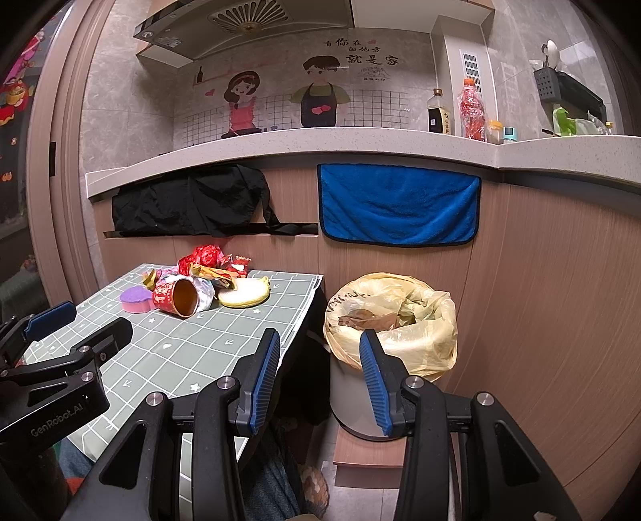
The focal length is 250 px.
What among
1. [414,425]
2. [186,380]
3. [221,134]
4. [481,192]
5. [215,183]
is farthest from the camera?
[221,134]

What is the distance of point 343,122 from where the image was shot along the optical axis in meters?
0.931

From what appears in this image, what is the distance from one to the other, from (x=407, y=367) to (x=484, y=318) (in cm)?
31.1

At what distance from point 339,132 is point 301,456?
32.57 inches

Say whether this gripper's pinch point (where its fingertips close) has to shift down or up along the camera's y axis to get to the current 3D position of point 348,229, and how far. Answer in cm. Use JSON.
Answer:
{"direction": "up", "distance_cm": 12.7}

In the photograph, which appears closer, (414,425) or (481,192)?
(414,425)

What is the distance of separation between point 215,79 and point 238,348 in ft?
4.356

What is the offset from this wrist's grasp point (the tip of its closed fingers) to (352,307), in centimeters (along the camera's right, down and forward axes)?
(5.9, 2.8, 30.9)

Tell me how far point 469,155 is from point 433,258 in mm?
247

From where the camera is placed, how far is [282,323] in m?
0.402

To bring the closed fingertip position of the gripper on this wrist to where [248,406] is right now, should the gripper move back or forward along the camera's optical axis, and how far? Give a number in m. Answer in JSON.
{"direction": "back", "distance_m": 0.061}

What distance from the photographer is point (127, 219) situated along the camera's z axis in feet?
2.086

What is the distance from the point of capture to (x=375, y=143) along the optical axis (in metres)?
0.436

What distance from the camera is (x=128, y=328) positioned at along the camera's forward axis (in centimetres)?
12.4

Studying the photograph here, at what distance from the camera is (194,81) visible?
92.5cm

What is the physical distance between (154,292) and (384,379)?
1.577 ft

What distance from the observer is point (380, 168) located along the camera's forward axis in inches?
18.33

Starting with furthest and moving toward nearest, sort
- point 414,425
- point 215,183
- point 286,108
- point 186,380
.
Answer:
point 286,108
point 215,183
point 186,380
point 414,425

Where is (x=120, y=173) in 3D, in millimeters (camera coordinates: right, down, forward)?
(-644, -318, 560)

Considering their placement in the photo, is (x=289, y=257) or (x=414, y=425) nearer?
(x=414, y=425)

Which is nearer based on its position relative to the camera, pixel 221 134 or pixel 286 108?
pixel 286 108

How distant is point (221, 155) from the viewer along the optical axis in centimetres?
49.7

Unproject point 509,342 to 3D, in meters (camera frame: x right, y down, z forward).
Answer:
(0.372, 0.140, 0.361)

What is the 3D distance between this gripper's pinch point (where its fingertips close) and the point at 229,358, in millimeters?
244

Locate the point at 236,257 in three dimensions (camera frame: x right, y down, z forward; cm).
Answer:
(-20.4, -3.4, 59.0)

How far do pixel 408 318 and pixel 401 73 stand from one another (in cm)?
103.5

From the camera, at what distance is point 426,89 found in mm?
789
